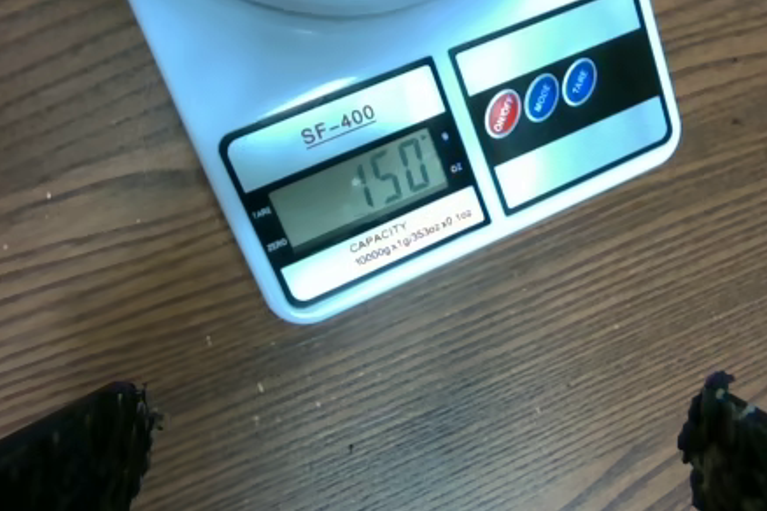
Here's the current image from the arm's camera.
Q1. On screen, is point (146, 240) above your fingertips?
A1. yes

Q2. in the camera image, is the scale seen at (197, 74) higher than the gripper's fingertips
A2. yes

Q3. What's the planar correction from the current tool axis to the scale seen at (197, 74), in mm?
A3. left by 64 mm / up by 38 mm

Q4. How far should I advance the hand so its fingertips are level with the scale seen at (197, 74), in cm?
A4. roughly 8.9 cm

